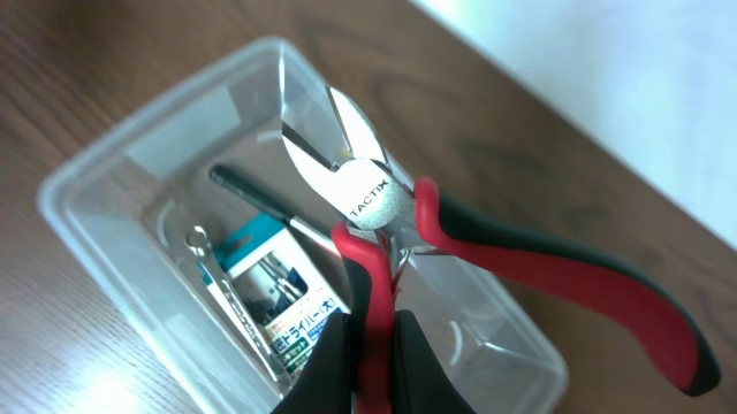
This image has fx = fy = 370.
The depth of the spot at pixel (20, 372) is 28 cm.
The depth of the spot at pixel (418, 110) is 37 cm.
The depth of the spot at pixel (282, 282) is 30 cm.
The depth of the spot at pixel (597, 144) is 40 cm.
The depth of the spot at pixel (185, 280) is 31 cm.
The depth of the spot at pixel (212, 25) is 35 cm.
